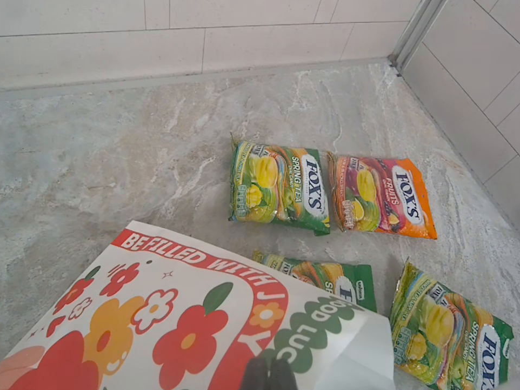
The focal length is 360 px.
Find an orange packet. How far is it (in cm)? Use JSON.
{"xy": [380, 197], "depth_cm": 53.1}
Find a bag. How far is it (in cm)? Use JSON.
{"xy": [452, 341], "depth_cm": 43.6}
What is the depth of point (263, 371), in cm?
8.6
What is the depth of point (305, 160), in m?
0.546
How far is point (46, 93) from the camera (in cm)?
54.9
